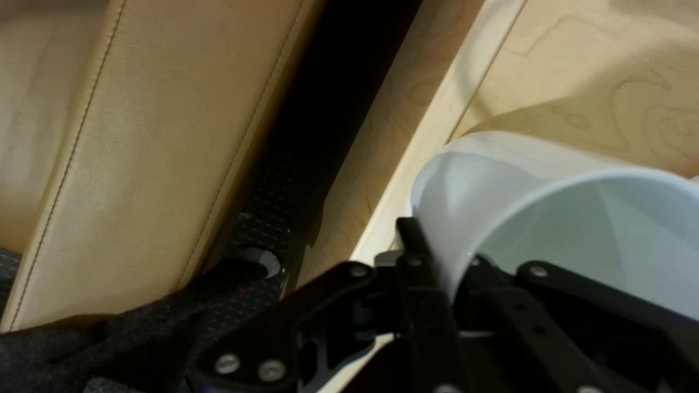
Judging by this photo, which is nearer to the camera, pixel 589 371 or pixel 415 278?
pixel 589 371

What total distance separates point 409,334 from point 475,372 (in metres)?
0.015

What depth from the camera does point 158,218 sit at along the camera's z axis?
0.851 feet

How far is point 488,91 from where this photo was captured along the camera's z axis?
8.42 inches

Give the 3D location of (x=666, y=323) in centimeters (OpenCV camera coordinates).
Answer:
(7.6, 3.0, 9.7)

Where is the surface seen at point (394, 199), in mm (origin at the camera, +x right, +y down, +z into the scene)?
(24, 0, 225)

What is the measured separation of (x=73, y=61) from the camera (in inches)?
16.94

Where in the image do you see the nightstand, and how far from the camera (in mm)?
(568, 54), 212 mm

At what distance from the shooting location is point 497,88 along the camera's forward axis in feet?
0.701

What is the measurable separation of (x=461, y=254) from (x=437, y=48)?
166mm

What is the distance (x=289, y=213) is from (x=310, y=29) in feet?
2.431

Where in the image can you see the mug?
(491, 159)

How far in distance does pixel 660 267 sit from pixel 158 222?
10.64 inches

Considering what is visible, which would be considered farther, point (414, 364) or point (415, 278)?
point (415, 278)

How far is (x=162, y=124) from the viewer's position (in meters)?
0.245

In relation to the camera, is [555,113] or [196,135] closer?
[555,113]

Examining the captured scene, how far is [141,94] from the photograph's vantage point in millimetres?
239

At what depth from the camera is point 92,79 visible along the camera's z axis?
9.22 inches

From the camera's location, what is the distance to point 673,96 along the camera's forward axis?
222 mm
